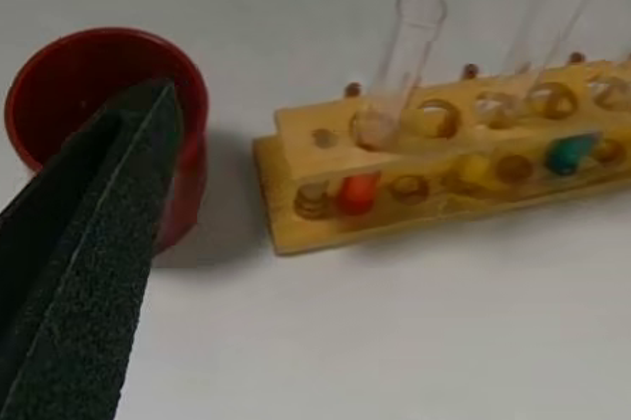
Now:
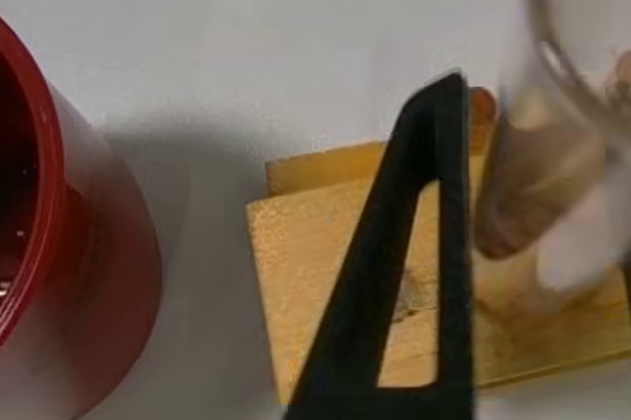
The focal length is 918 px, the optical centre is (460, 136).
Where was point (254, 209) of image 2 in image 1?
[274, 115]
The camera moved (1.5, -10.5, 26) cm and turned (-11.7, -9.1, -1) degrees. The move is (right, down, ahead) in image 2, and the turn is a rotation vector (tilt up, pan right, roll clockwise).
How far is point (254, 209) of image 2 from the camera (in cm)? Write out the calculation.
Same point in image 1: (274, 115)
Lens distortion: small
Corrected for the turn = (274, 115) rotated by (11.7, 9.1, 1) degrees = (422, -76)
Parallax in y = -76 - 209 = -285 px
Pixels from centre = -76 - 136 = -212 px
Depth = (focal length × move down - pixels from centre × move ahead) / parallax = (918 × (-10.5) - (-212) × 26) / (-285) = (-9639 - (-5512)) / (-285) = -4127 / (-285) = 14.5 cm
